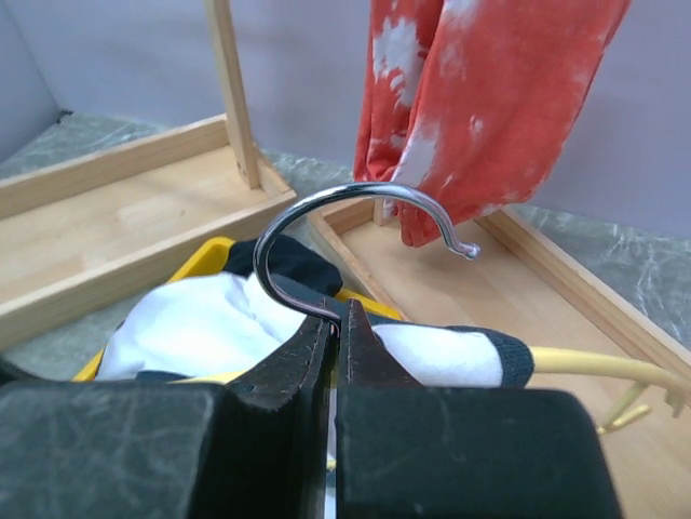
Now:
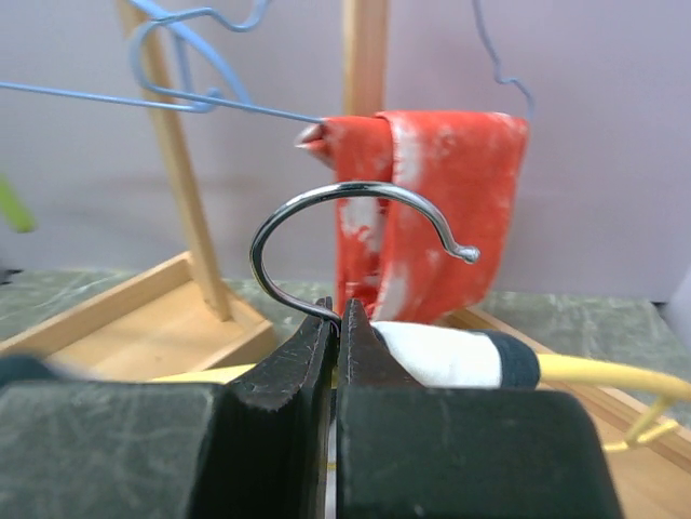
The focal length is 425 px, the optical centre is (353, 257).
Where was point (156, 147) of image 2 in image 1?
out of view
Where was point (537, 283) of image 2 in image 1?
[600, 209]
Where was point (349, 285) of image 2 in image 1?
[371, 143]
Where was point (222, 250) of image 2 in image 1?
[263, 117]
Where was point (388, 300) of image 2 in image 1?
[410, 161]
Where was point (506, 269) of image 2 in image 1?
[569, 186]
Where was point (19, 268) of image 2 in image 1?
[71, 110]
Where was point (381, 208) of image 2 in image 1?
[421, 49]
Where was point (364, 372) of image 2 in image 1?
on the gripper
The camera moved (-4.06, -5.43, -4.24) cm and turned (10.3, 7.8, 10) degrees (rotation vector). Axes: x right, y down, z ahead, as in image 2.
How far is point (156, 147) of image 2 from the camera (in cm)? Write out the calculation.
Match in image 1: out of view, so can't triangulate
Depth ~ 62.2 cm
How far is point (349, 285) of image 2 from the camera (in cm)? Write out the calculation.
Match in image 1: (371, 143)
Lens distortion: small
Without the rotation = (371, 143) rotated by (-10.3, -7.8, -10) degrees = (300, 225)
Parallax in y = 225 - 285 = -60 px
Pixels from centre = 225 - 257 = -32 px
Depth = (focal length * move down - pixels from centre * move ahead) / parallax = (425 * (-5.43) - (-32) * (-4.24)) / (-60) = (-2307.75 - 135.68) / (-60) = -2443.43 / (-60) = 40.7 cm
